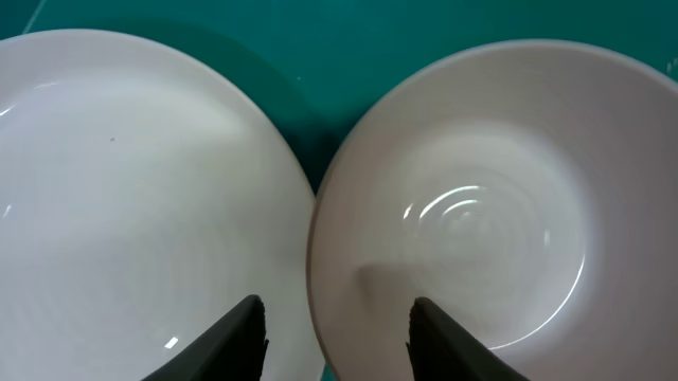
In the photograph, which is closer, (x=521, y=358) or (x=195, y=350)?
(x=195, y=350)

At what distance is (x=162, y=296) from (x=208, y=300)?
0.76 inches

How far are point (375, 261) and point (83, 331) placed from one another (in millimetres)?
123

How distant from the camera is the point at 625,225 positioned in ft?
0.391

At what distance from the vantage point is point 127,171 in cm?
13.9

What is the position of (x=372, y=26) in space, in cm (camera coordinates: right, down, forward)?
(1.5, -6.6, 14.0)

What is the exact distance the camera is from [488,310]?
131 mm

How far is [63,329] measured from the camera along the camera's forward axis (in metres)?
0.140

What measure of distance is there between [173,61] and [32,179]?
0.079 metres

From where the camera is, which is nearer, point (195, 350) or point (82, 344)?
point (195, 350)

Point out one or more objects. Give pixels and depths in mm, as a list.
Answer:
- large teal serving tray (319, 33): 141 mm
- white round dinner plate (128, 180): 139 mm
- small white bowl (477, 191): 130 mm

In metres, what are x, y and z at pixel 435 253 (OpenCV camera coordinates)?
(0.038, 0.025, 0.131)

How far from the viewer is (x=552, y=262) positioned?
131mm

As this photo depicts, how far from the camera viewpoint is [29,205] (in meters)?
0.140

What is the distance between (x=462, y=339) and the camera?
0.068m

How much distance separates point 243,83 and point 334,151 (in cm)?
4.7

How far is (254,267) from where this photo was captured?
13.4 cm
